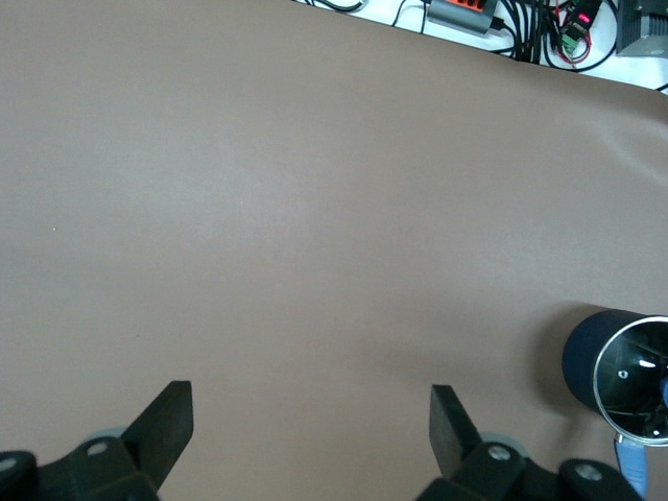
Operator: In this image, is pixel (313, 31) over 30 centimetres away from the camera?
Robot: yes
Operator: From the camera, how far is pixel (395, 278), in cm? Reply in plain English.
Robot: It's 61.4 centimetres away.
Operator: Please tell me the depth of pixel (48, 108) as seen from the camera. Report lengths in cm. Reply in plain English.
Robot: About 60.8 centimetres from the camera.
